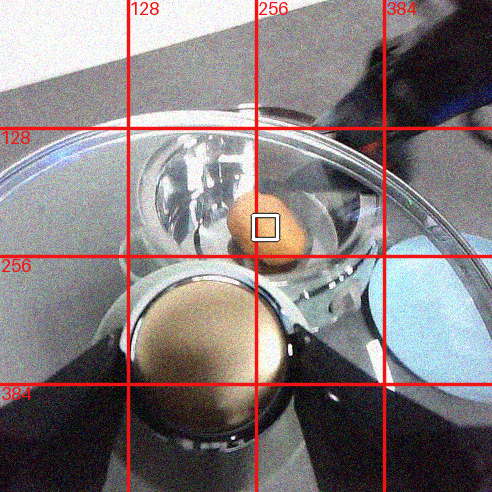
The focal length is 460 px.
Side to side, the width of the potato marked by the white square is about 84mm.
